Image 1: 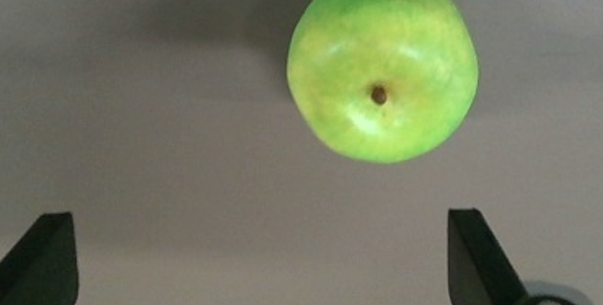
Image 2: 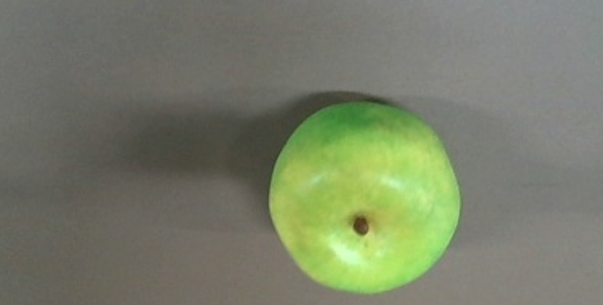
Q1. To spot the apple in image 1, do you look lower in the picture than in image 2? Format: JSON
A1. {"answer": "no"}

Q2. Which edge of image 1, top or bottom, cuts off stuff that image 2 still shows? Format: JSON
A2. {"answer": "top"}

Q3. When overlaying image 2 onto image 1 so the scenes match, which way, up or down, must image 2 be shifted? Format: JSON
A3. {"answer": "up"}

